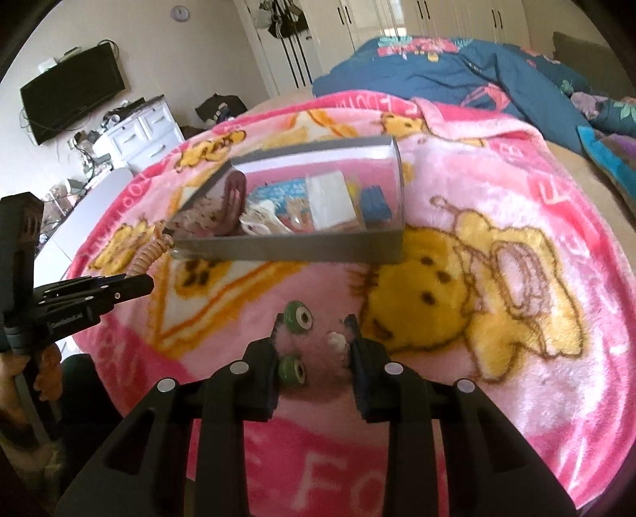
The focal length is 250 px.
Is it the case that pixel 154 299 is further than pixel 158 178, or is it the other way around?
pixel 158 178

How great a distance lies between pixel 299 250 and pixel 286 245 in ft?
0.042

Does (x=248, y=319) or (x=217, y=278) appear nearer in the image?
(x=248, y=319)

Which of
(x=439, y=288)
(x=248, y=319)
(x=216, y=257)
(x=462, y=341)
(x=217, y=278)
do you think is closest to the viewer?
(x=462, y=341)

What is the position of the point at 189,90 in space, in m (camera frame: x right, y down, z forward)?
(-1.214, -1.627, 1.664)

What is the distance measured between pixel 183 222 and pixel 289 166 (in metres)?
0.203

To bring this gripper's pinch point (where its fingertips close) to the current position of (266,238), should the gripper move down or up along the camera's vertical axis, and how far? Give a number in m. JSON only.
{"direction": "up", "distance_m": 0.058}

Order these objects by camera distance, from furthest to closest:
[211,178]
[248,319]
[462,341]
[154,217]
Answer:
[154,217], [211,178], [248,319], [462,341]

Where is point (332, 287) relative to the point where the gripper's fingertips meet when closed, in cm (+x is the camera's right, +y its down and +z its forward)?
(1.3, -1.4, 8.1)

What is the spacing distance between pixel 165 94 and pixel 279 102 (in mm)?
1325

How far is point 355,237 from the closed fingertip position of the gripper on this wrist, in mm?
96

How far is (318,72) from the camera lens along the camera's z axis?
249.4 centimetres

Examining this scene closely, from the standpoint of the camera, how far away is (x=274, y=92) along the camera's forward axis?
2.879 metres

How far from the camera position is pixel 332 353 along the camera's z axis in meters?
0.097

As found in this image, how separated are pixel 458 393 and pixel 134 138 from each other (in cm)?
172.3

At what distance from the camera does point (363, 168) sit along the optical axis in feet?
1.113

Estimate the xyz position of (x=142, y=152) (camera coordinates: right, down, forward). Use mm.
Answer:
(-1090, -677, 1126)

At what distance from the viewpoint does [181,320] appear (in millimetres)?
221

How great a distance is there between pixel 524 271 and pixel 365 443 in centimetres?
18.8

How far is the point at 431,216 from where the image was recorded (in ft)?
0.782

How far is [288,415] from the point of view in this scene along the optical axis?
0.139 m

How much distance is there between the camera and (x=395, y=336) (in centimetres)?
16.3

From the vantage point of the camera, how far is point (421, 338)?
155 millimetres

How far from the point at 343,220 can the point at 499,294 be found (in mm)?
150

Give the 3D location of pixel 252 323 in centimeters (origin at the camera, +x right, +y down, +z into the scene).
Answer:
(-5.5, 5.4, 20.0)

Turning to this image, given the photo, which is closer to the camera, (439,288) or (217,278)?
(439,288)

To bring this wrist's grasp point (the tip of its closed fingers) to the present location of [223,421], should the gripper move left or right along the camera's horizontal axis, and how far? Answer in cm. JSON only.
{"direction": "left", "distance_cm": 2.7}
